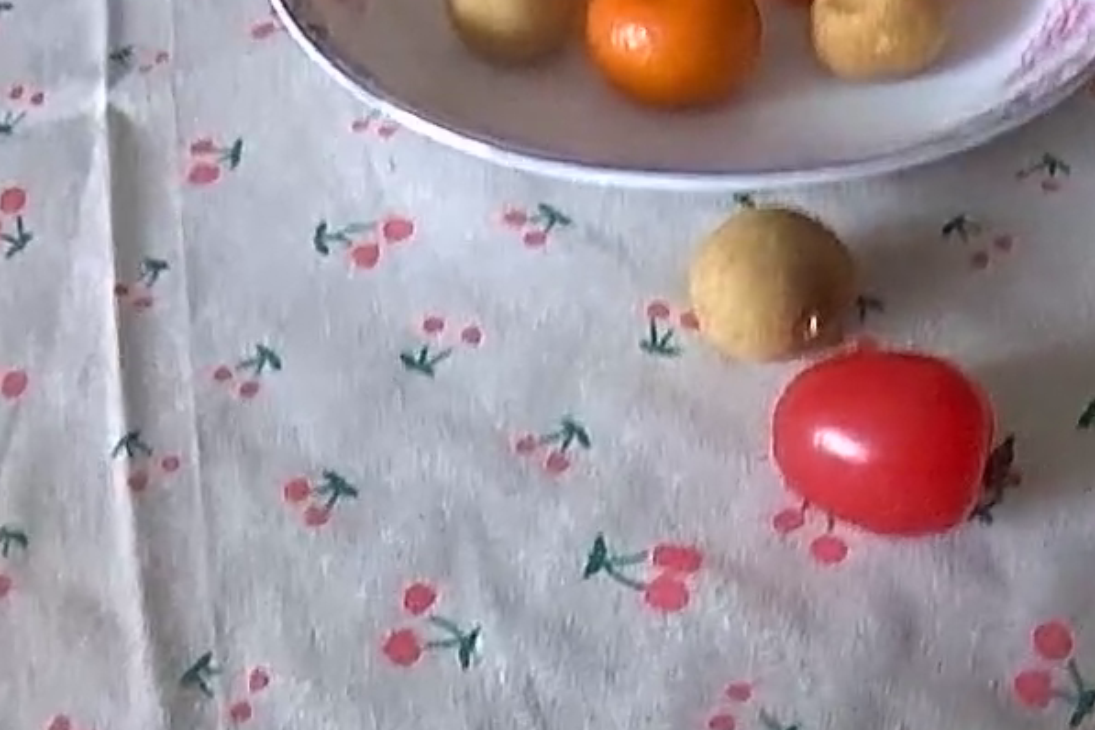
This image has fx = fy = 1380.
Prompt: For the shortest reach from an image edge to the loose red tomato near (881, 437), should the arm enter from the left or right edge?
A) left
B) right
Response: B)

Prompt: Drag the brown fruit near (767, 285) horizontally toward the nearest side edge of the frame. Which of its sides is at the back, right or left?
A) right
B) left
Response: B)

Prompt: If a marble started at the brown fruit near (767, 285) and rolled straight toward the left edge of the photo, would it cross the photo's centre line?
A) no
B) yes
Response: B)

